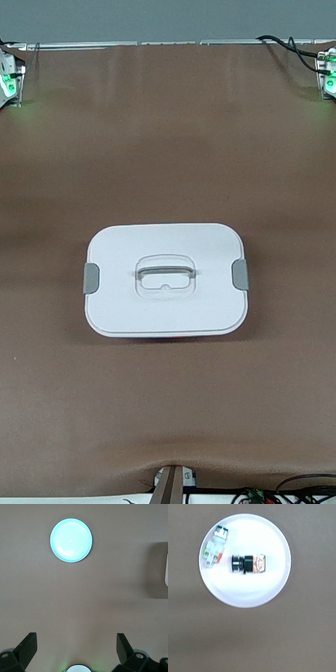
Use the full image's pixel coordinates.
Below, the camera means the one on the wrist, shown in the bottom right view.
Q: what depth is the spot at x=248, y=544 at
Roughly is fine. Spell it out.
A: five hundred forty-four millimetres
Q: Camera-to-switch seen at x=249, y=563 range? Roughly is fine. Spell it out.
A: five hundred twenty-eight millimetres
Q: What is the distance between the camera and the spot at x=196, y=537? Roughly is fine. Spell it out.
A: five hundred forty-four millimetres
Q: How far from the camera would you say the spot at x=204, y=509 is? Roughly is fine. Spell it out.
A: five hundred thirty-seven millimetres
